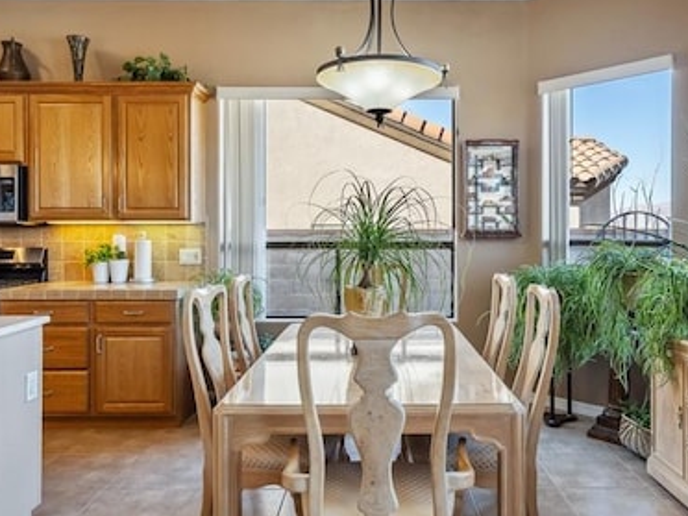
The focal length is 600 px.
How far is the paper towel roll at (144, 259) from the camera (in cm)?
428.9
